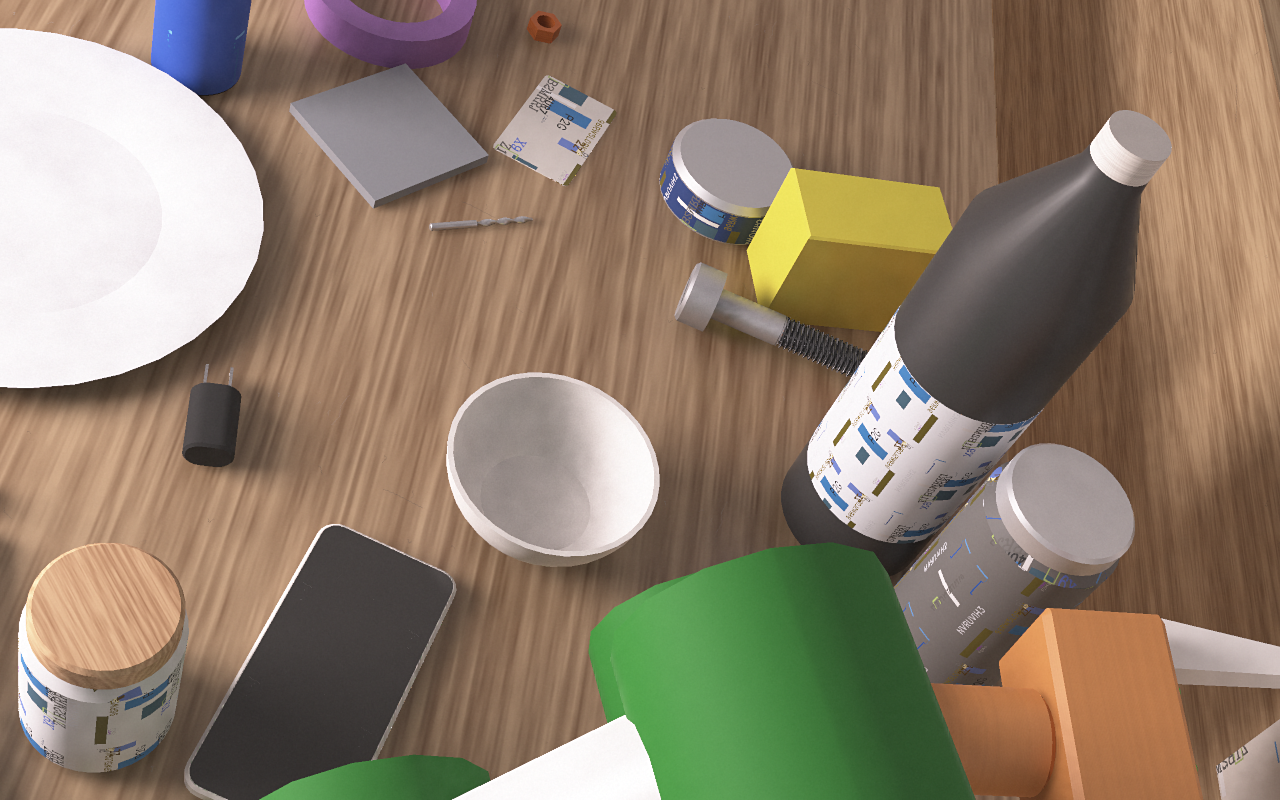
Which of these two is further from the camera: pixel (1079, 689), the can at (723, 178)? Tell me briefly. The can at (723, 178) sits farther back.
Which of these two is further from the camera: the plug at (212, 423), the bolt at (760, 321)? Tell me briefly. The bolt sits farther back.
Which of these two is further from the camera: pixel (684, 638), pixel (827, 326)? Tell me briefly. Pixel (827, 326) sits farther back.
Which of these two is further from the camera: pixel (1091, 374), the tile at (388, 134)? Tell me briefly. Pixel (1091, 374) sits farther back.
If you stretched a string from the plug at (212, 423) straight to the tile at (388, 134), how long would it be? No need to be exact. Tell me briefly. About 253 mm, straight-line.
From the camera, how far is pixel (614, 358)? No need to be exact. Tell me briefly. The camera is 935 mm from pixel (614, 358).
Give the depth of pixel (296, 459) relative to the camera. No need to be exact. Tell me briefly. Roughly 829 mm.
